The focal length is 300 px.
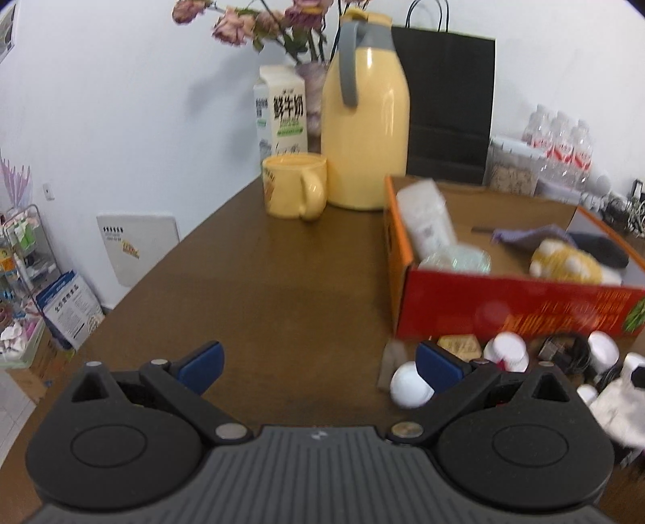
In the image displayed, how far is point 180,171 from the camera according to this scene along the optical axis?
2.527 feet

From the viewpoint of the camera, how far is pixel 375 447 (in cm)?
5.5

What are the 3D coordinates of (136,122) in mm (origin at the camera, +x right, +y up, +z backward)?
(-556, 444, -705)

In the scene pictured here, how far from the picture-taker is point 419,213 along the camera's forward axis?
0.864ft

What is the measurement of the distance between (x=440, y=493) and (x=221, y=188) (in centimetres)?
83.8

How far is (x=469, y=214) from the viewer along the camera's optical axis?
1.275 feet

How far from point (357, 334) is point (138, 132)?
0.89 meters

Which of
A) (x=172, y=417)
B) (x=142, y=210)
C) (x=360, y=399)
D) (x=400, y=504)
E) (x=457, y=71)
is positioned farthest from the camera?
(x=142, y=210)

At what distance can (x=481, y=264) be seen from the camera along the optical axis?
0.23m

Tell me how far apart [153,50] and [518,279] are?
37.48 inches

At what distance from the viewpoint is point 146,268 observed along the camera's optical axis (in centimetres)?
100.0

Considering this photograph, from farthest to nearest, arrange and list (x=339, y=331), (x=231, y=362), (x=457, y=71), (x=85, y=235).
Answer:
(x=85, y=235) > (x=457, y=71) > (x=339, y=331) > (x=231, y=362)

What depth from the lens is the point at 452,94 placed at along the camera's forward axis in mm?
447

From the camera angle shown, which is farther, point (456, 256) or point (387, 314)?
point (387, 314)

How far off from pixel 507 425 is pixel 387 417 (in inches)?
5.35

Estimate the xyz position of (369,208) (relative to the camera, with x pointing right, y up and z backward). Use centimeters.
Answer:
(7.5, 9.3, -45.4)

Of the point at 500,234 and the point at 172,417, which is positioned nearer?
the point at 172,417

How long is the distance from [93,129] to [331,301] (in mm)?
1047

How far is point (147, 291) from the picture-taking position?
0.960 feet

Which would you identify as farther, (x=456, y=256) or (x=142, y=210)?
(x=142, y=210)

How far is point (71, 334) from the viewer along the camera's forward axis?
3.249ft

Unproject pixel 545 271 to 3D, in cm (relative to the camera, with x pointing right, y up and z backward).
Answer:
(25.1, -0.2, -26.8)

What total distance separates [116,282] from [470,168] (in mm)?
1361
